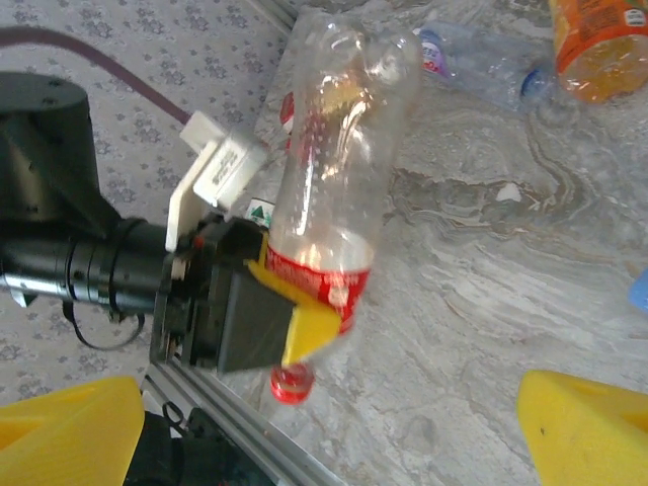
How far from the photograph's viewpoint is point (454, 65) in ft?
1.276

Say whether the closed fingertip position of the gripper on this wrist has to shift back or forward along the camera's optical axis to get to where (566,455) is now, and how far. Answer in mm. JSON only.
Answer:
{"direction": "back", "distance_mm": 17}

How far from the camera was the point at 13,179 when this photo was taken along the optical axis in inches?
7.65

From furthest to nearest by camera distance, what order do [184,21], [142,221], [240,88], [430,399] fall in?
[240,88] > [184,21] > [430,399] > [142,221]

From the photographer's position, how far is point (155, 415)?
442 millimetres

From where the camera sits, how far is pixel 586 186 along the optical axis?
0.299 meters

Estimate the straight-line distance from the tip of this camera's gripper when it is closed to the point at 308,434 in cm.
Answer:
35.7

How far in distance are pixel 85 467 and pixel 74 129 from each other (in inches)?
6.91

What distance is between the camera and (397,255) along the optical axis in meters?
0.407

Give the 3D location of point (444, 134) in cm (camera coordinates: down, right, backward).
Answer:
(-11.5, 12.6, -41.6)

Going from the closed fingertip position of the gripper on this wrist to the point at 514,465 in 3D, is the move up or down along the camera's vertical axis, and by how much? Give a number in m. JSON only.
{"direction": "down", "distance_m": 0.118}

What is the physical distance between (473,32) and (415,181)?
0.175 metres

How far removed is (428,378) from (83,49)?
684 millimetres

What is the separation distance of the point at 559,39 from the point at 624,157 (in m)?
0.101

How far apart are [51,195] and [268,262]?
11.9 cm

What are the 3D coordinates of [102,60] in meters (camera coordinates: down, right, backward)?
(-0.295, -0.358, -0.630)

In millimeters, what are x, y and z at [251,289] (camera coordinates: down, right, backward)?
(23, -37, -200)

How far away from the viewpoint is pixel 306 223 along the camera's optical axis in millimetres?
209

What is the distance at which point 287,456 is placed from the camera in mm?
425

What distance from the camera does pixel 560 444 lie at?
0.257 feet

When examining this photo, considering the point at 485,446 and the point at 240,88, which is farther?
the point at 240,88

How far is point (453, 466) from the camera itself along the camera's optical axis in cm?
30.0

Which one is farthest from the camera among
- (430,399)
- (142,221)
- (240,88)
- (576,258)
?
(240,88)

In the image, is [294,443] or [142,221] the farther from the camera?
[294,443]

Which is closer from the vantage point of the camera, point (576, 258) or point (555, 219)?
point (576, 258)

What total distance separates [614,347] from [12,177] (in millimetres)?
362

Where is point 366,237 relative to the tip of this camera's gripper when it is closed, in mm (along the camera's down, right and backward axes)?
(-39, 21, -121)
